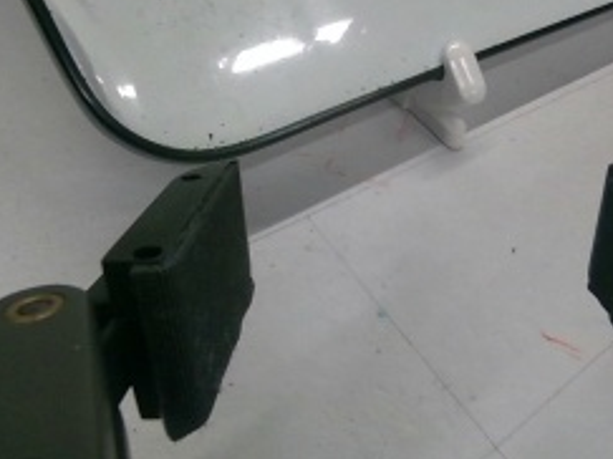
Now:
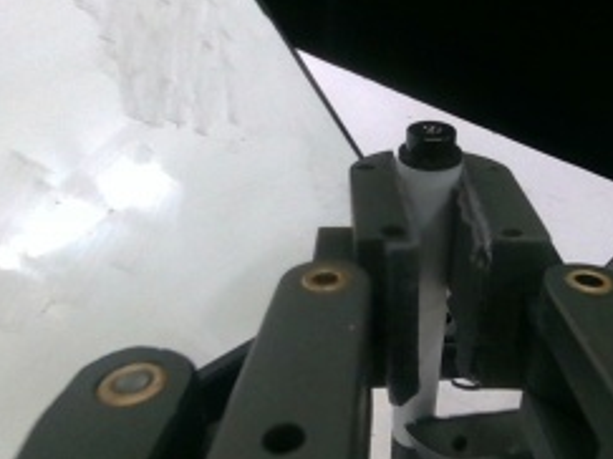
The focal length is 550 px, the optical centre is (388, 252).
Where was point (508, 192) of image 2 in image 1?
on the gripper
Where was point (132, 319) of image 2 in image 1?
out of view
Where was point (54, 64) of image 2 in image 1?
out of view
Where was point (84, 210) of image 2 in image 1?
out of view
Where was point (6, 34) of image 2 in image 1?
out of view
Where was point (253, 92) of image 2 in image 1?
out of view
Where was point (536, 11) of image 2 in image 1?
out of view
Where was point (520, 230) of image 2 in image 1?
on the gripper
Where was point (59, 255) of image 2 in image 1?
out of view
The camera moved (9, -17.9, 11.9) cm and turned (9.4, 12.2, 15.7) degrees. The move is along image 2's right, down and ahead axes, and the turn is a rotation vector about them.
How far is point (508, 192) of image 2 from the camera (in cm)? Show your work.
Same point in image 1: it moves with the camera, so can't triangulate
Depth ≈ 10.1 cm
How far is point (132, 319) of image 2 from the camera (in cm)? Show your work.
Same point in image 1: out of view, so can't triangulate
Depth ≈ 17.4 cm
